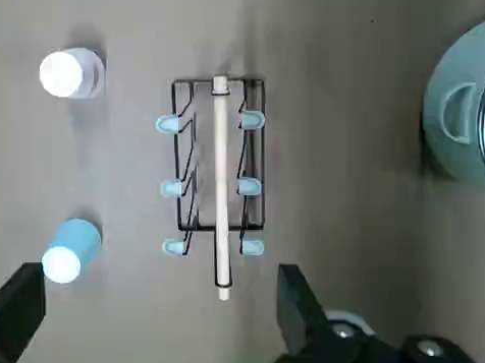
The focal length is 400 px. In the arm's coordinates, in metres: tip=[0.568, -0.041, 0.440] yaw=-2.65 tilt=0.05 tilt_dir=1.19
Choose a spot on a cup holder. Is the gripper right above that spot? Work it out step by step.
Cup holder: at (217, 171)
Where the gripper would land: (193, 130)
Gap right in the image ≈ 0.030 m
Gap up in the image ≈ -0.021 m
Image right, in the arm's axes = (cos(yaw), sin(yaw)) = (cos(-2.65), sin(-2.65)) = (-0.882, -0.472)
Image up, in the arm's axes = (-sin(yaw), cos(yaw)) = (0.472, -0.882)
Move = gap right × image right + gap up × image up = 0.030 × (-0.882, -0.472) + (-0.021) × (0.472, -0.882) = (-0.036, 0.004) m
Target = tip + move = (0.568, -0.041) + (-0.036, 0.004) = (0.532, -0.037) m
Distance to move = √((-0.036)² + 0.004²) = 0.036 m
Lined up (within 0.02 m)? 0.036 ≥ 0.02, so no
